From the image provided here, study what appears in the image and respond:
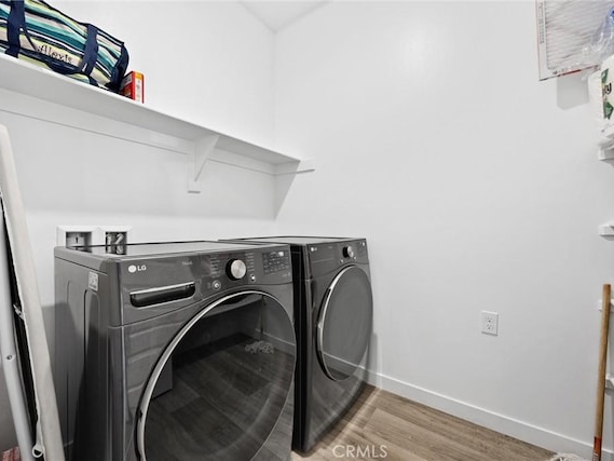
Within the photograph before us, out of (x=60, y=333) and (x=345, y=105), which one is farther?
(x=345, y=105)

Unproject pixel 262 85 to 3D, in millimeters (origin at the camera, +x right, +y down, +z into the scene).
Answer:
(-348, -1136, 2246)

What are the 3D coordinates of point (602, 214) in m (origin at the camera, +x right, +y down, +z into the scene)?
(1.26, -0.07, 1.22)

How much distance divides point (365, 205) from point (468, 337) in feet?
3.06

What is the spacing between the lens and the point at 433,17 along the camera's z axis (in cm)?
162

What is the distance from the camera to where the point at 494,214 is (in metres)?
1.45

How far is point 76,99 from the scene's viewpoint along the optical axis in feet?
3.79

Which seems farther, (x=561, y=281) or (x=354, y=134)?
(x=354, y=134)

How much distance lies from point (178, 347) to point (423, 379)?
1448mm

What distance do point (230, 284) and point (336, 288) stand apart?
644mm

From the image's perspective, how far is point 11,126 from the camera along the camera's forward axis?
1.08 metres

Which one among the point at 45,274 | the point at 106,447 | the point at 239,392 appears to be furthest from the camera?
the point at 45,274

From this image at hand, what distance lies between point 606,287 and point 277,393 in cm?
139

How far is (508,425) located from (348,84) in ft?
7.00

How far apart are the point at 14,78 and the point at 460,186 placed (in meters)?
1.95

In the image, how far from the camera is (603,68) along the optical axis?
1083mm

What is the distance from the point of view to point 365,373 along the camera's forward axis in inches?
72.2

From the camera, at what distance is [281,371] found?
110cm

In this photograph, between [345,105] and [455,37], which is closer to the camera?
[455,37]

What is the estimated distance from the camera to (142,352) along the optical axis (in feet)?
2.31

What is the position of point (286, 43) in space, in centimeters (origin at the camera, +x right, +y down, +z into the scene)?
(-16, -149, 228)

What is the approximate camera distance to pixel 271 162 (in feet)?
7.23

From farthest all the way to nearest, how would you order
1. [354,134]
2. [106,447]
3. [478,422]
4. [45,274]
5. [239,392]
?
[354,134], [478,422], [45,274], [239,392], [106,447]
